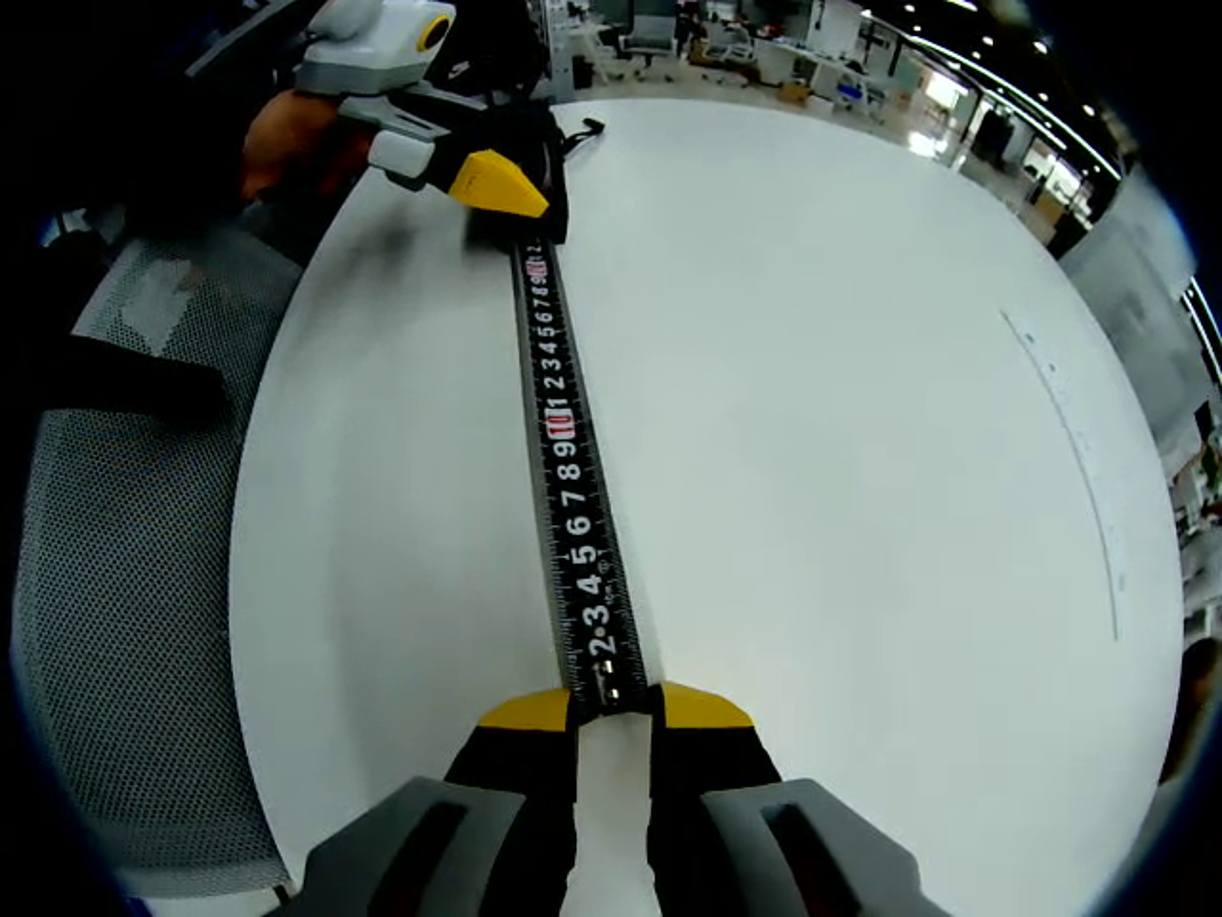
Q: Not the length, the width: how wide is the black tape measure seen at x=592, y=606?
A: 2.2 centimeters.
